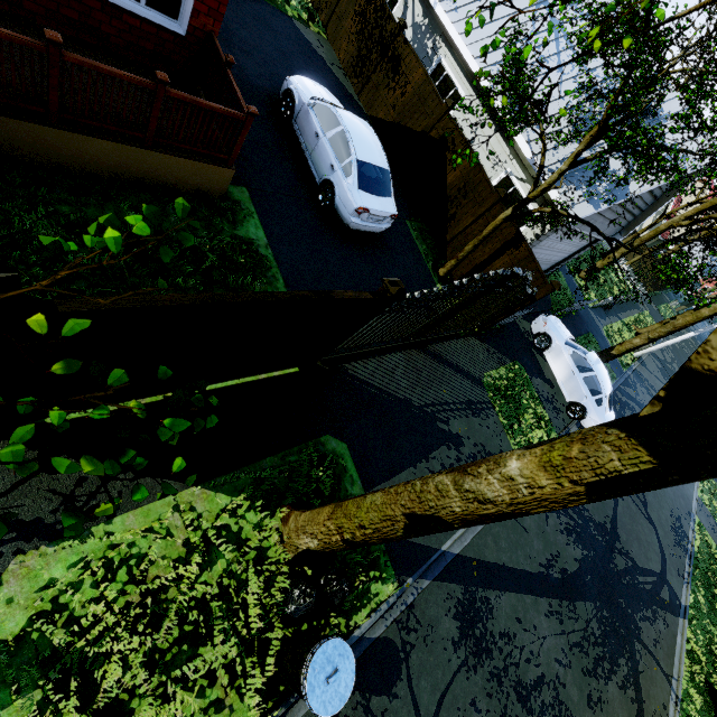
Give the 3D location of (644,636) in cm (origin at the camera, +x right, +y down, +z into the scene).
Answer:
(794, 772, 995)

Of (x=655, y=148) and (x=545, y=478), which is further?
(x=655, y=148)

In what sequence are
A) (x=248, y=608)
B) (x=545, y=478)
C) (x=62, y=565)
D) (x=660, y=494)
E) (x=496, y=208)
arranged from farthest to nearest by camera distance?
(x=660, y=494) > (x=496, y=208) > (x=248, y=608) > (x=62, y=565) > (x=545, y=478)

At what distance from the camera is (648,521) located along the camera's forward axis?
13.4m

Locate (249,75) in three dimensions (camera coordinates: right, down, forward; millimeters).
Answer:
(-2823, -7311, 9266)

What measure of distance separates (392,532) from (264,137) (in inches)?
354

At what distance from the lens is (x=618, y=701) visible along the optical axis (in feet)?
26.7

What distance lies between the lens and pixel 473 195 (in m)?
10.6

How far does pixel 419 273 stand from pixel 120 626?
9474mm

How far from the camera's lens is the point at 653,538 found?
13117 mm

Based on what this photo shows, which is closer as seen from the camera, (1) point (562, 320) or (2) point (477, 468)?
(2) point (477, 468)

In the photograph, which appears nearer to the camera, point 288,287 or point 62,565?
point 62,565

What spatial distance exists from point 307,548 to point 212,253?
4.96 meters

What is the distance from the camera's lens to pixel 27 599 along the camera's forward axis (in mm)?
3422

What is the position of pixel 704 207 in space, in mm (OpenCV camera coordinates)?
(17308, -7546, 17953)

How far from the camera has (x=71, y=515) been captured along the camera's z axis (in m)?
0.82

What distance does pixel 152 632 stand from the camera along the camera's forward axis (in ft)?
12.7

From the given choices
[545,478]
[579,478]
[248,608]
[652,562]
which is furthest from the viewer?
[652,562]

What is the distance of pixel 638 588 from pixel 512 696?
23.8ft

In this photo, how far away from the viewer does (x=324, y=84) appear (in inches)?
463

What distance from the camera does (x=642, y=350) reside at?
23.2 meters

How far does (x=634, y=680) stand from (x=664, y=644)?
2692 mm

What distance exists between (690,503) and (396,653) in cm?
2003
